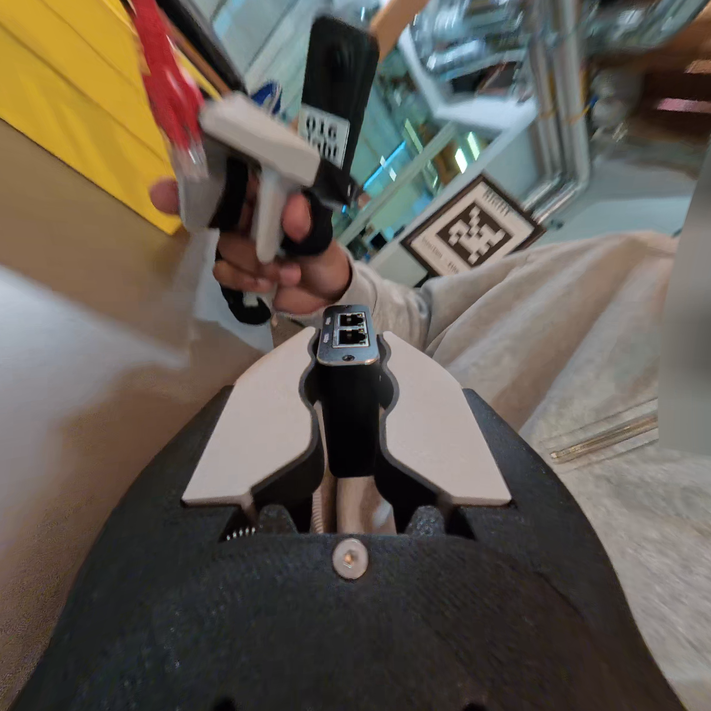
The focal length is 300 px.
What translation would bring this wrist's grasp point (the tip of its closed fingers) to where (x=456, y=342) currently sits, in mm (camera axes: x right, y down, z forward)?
(117, -6, 197)

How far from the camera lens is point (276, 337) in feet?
1.006

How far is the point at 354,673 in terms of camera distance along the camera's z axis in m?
0.039

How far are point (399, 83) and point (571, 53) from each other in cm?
335.9

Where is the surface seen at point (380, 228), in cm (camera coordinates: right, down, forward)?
(37.2, -186.0, 437.4)

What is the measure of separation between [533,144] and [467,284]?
130.52 inches

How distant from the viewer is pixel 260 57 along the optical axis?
460.9 centimetres

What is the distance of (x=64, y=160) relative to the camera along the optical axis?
8.46 inches

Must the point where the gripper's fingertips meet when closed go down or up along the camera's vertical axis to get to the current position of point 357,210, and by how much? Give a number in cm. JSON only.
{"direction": "up", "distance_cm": 211.7}

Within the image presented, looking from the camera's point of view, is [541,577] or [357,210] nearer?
[541,577]

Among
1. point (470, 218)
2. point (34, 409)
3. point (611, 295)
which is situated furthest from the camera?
point (470, 218)

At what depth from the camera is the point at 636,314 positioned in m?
0.252

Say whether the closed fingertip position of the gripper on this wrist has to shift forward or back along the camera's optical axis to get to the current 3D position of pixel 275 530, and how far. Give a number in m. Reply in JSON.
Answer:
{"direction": "back", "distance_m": 0.087}

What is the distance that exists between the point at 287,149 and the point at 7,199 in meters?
0.162

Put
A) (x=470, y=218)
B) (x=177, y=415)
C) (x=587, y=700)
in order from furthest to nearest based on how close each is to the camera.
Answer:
(x=470, y=218)
(x=177, y=415)
(x=587, y=700)

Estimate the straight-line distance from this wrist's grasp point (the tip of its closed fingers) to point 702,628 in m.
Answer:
0.238

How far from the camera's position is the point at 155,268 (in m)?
0.219

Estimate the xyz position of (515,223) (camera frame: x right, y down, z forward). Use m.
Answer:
(0.432, -0.356, 0.805)

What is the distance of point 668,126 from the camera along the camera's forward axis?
232.9 cm

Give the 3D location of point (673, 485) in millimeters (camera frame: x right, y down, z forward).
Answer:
(207, 84, 194)

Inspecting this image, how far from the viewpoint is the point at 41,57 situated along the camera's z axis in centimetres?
17.9

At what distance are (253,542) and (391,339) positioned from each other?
0.084 metres

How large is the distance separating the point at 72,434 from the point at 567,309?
361 mm

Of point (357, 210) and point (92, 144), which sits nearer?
point (92, 144)

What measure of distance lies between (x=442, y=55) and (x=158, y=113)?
4283mm

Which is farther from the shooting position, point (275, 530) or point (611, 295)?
point (611, 295)

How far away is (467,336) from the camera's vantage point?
33.8 centimetres
